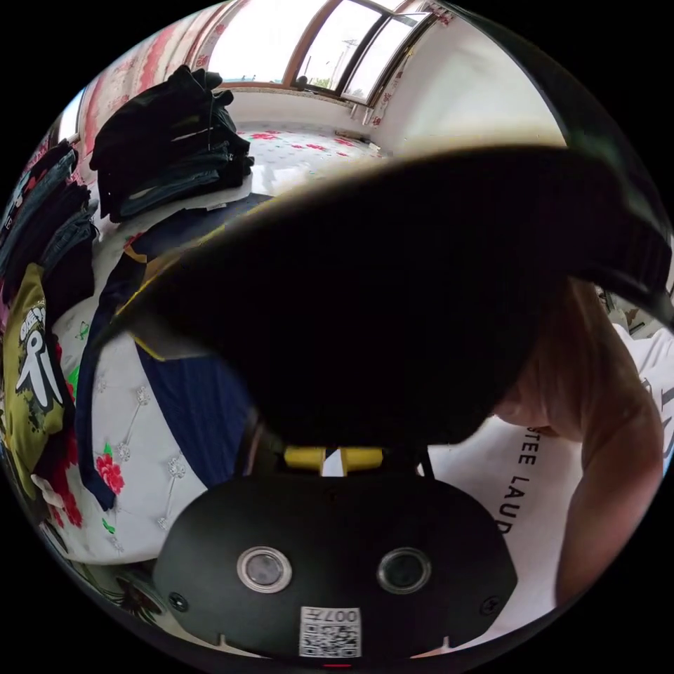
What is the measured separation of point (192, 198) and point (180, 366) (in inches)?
26.08

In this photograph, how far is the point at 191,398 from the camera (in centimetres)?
30.1

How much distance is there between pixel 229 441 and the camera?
0.965ft

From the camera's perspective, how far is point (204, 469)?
25.6 centimetres

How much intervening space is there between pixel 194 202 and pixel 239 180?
0.194m

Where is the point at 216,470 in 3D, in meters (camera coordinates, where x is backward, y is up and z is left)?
(-0.261, -0.229, 0.214)

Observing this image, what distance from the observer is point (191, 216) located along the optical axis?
462mm

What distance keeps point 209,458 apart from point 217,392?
12.5cm

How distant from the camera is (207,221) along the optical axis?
1.565ft

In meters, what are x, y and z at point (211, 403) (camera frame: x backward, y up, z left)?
(-0.312, -0.117, 0.236)

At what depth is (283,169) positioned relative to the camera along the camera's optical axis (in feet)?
2.474

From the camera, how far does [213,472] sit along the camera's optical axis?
258 millimetres

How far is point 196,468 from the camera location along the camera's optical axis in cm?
25.3

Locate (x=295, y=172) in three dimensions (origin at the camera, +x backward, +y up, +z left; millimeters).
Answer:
(-765, 846, 219)

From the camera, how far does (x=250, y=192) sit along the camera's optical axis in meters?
0.597
